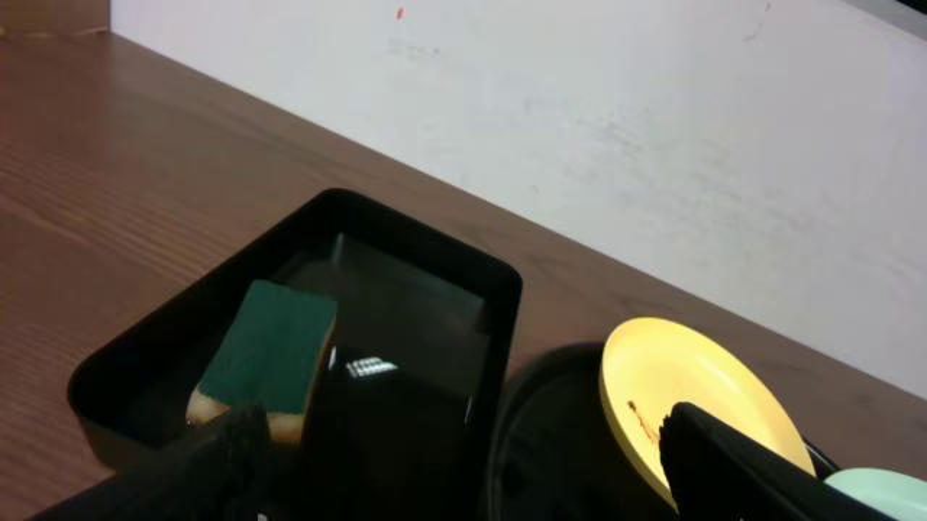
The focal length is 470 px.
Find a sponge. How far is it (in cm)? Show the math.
Location: (262, 368)
Edges: (219, 348), (313, 376)
Span in pixels = √((313 − 219)² + (376 − 348)²) = 98 px
Physical span ≈ 5.1 cm
Distance = focal length × physical span ÷ span in pixels = 470 × 5.1 ÷ 98 = 24.5 cm
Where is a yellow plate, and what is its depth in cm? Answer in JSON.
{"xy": [668, 368], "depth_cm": 41.3}
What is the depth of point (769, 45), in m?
0.487
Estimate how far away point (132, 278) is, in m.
0.298
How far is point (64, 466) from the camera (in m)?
0.203
